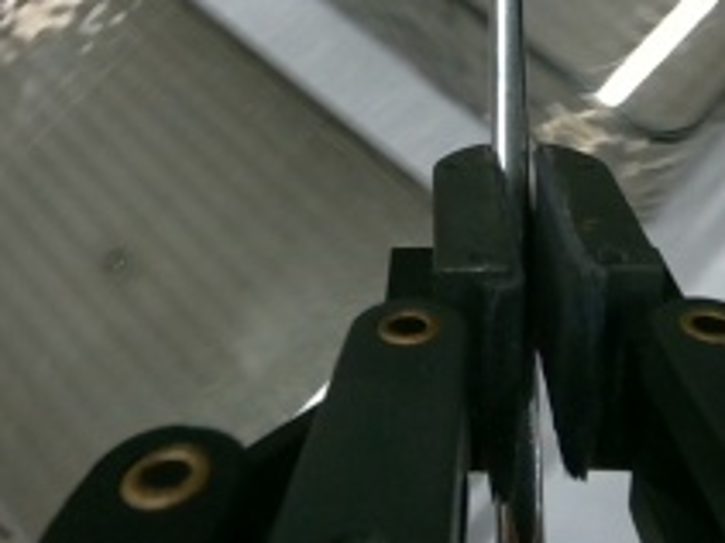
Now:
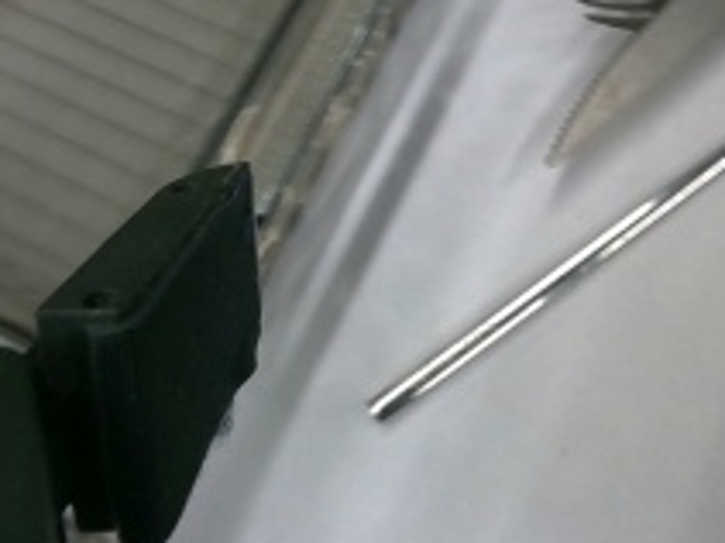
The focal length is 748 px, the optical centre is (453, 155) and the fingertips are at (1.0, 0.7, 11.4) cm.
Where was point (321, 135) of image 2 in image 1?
out of view
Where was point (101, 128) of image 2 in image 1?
[558, 33]
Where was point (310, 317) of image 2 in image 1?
[718, 216]
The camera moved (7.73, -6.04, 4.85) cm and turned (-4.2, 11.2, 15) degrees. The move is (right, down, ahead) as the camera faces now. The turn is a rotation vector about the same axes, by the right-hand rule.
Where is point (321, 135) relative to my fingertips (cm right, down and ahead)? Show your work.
In image 1: out of view, so can't triangulate
Estimated depth ≈ 20.2 cm
Right of the camera = (x − centre x) × depth / focal length = (321 − 453) × 20.2 / 748 = -3.6 cm
Down from the camera = (y − centre y) × depth / focal length = (135 − 155) × 20.2 / 748 = -0.5 cm
From the fingertips = (right, down, depth) − fingertips = (-3.6, -0.5, 20.2) − (1.0, 0.7, 11.4) = (-4.6, -1.2, 8.8) cm
Between the fingers? no
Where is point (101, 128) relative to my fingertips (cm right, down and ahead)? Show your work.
In image 1: (558, 33)
Lens distortion: small
Without the rotation = (558, 33) rotated by (4.2, -11.2, -15) degrees = (370, -27)
Disparity in x = 370 − 101 = 269 px
Pixels from centre = 370 − 453 = -83 px
Depth = (focal length × move right − pixels from centre × move ahead) / disparity = (748 × 7.73 − (-83) × 4.85) / 269 = (5782.04 − (-402.55)) / 269 = 6184.59 / 269 = 23.0 cm
Right of the camera = (x − centre x) × depth / focal length = (101 − 453) × 23.0 / 748 = -10.8 cm
Down from the camera = (y − centre y) × depth / focal length = (128 − 155) × 23.0 / 748 = -0.8 cm
From the fingertips = (right, down, depth) − fingertips = (-10.8, -0.8, 23.0) − (1.0, 0.7, 11.4) = (-11.8, -1.5, 11.6) cm
Between the fingers? no
